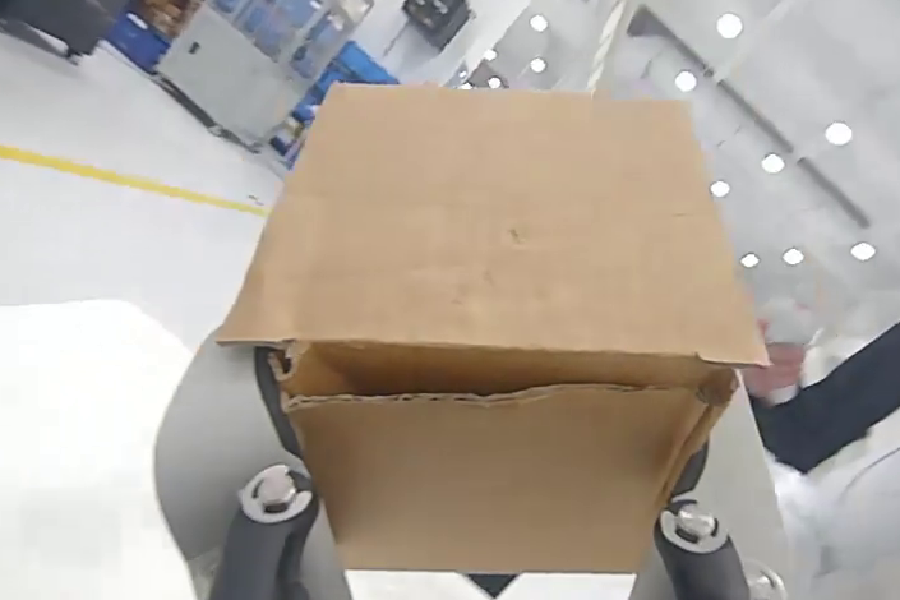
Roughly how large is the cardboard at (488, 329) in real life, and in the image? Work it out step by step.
True size ≈ 8.5 cm
Edges: (225, 322), (759, 338)
Apparent size = √((759 − 225)² + (338 − 322)²) = 534 px
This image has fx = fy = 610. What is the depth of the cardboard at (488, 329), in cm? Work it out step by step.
Depth = focal length × true size / apparent size = 610 × 8.5 / 534 = 9.7 cm
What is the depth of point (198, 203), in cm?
357.5
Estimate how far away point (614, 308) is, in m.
0.098
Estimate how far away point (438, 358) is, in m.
0.095
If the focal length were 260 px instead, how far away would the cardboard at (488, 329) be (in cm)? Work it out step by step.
Depth = focal length × true size / apparent size = 260 × 8.5 / 534 = 4.1 cm
